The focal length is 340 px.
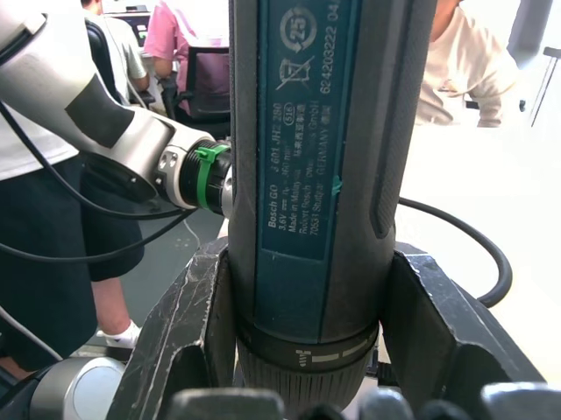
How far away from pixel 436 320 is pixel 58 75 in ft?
0.881

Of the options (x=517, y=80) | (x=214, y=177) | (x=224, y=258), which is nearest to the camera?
(x=224, y=258)

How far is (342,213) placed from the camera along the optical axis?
6.2 centimetres

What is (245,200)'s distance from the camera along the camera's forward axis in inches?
2.65

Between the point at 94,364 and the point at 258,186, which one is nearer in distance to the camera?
the point at 258,186

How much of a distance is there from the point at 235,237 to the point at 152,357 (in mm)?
28

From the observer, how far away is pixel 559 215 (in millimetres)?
380

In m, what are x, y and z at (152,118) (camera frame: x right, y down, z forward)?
(-0.104, -0.071, 0.275)

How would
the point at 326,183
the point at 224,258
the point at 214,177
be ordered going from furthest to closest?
the point at 214,177 → the point at 224,258 → the point at 326,183

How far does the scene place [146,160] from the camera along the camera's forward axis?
0.265 m

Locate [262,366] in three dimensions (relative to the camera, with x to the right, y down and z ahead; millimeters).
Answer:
(-4, 39, 83)

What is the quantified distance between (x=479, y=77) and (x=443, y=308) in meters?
1.028

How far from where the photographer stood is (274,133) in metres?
0.060

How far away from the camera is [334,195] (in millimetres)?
61

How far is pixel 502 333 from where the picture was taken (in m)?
0.059

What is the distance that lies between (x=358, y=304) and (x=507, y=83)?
106.9cm

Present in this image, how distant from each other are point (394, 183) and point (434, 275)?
0.022 metres

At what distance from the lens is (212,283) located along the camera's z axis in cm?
6.9

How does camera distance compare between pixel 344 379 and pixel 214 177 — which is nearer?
pixel 344 379

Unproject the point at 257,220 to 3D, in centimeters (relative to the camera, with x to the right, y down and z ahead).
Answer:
(-0.5, 0.3, 6.7)

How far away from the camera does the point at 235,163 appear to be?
68 millimetres

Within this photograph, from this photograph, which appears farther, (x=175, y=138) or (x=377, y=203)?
(x=175, y=138)
